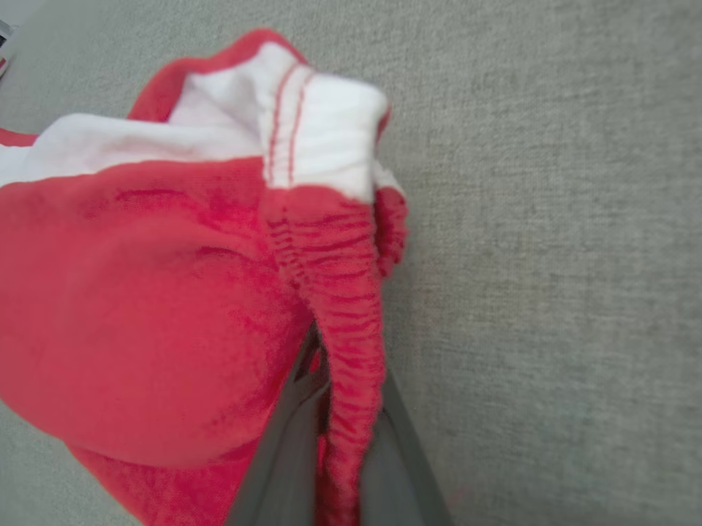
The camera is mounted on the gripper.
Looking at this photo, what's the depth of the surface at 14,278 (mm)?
Around 150 millimetres.

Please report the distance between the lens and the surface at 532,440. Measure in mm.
About 78 millimetres.

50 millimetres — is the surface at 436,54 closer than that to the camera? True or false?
false

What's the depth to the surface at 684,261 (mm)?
Close to 75 millimetres.

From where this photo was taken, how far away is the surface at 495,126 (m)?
Looks like 0.099 metres.

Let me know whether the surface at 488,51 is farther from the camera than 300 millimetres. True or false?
false

